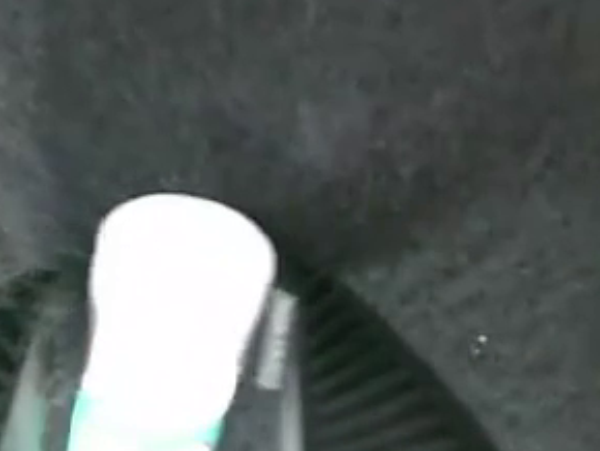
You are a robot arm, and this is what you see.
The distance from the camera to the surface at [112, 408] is 12.2 cm.
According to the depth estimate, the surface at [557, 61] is 11.2 cm from the camera.
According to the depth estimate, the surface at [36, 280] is 12.1 cm from the camera.
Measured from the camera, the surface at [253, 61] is 10.9 cm away.
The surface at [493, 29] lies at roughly 10.9 cm from the camera.
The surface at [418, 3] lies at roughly 10.6 cm from the camera.
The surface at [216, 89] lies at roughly 11.0 cm from the camera.
